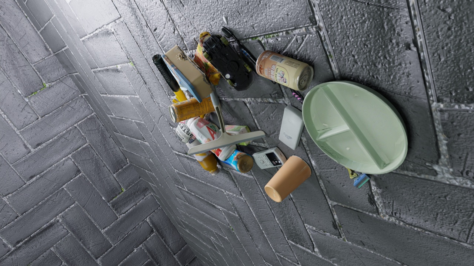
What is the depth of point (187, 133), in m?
1.148
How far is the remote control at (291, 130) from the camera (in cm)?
86.2
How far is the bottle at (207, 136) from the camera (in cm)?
107.9
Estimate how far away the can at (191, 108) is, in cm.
105.3
